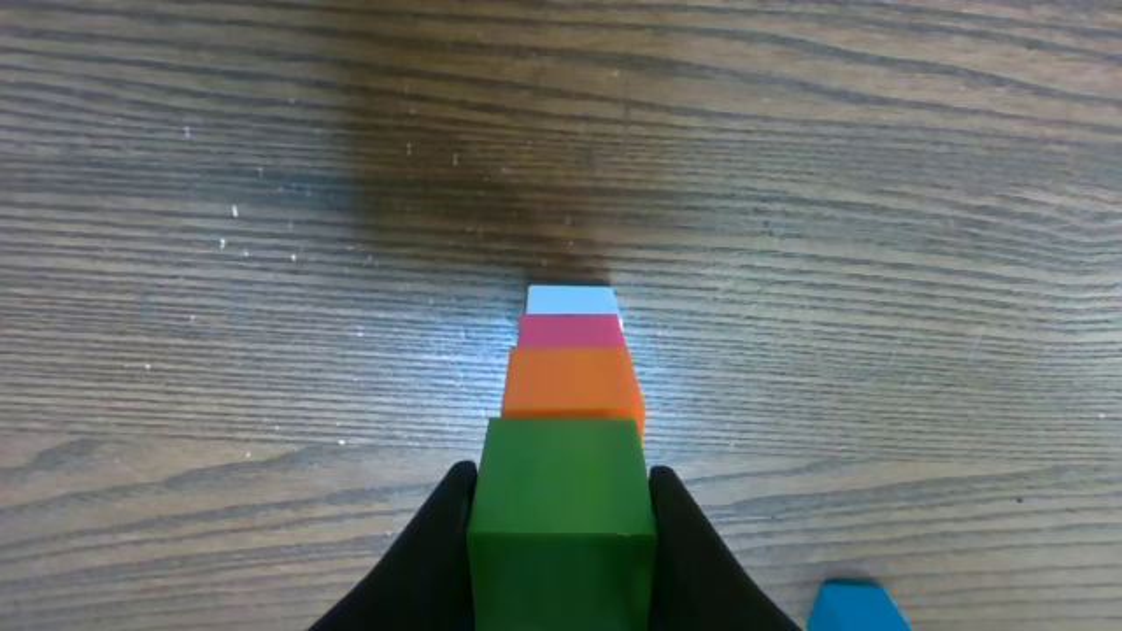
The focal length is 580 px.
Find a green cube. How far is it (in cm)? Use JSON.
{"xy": [563, 517], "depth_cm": 7.7}
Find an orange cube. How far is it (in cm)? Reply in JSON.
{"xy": [574, 382], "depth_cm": 10.9}
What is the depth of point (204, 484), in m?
0.20
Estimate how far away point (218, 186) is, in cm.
16.0
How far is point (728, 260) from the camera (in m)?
0.17
